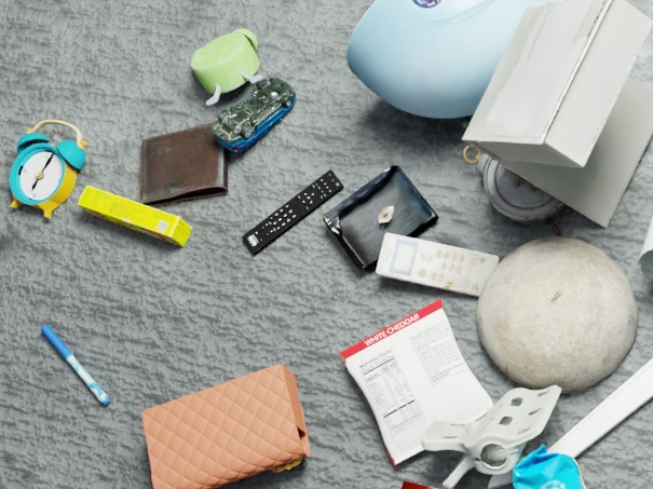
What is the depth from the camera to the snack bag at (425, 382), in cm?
110.5
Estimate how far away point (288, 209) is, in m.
1.223
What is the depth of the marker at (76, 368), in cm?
122.4
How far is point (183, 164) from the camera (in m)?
1.259
